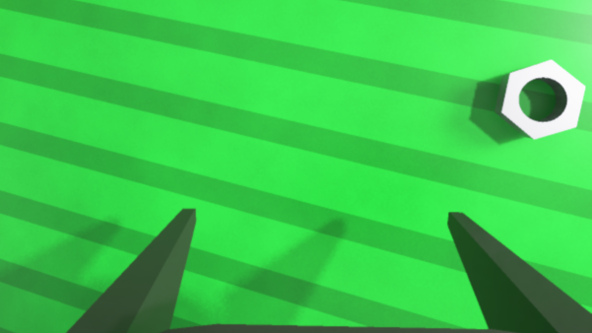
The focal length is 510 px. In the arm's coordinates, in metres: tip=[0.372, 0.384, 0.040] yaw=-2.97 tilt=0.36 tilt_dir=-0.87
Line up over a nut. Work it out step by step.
Nut: pixel (561, 91)
Spot straight below the gripper: (338, 187)
Error right in the image ≈ 0.083 m
Error up in the image ≈ 0.040 m
Image right, in the arm's axes = (cos(yaw), sin(yaw)) = (cos(-2.97), sin(-2.97)) = (-0.985, -0.171)
Image up, in the arm's axes = (-sin(yaw), cos(yaw)) = (0.171, -0.985)
Move = error right × image right + error up × image up = 0.083 × (-0.985, -0.171) + 0.040 × (0.171, -0.985) = (-0.075, -0.054) m
Target = tip + move = (0.372, 0.384) + (-0.075, -0.054) = (0.297, 0.330) m
Distance to move = √((-0.075)² + (-0.054)²) = 0.092 m
Lined up already (within 0.02 m)? 0.092 ≥ 0.02, so no
